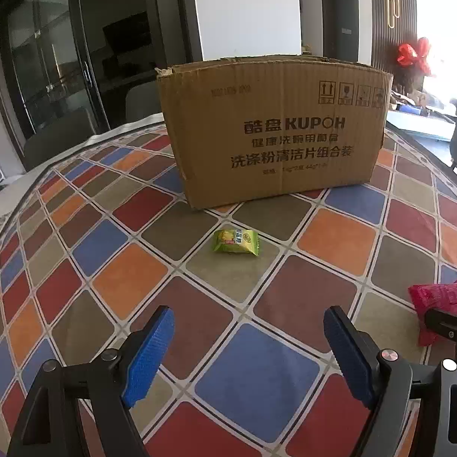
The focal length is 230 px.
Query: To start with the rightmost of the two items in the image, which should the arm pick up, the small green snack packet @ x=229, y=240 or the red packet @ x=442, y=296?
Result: the red packet
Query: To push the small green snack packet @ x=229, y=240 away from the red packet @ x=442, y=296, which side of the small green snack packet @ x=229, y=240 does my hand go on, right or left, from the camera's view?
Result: right
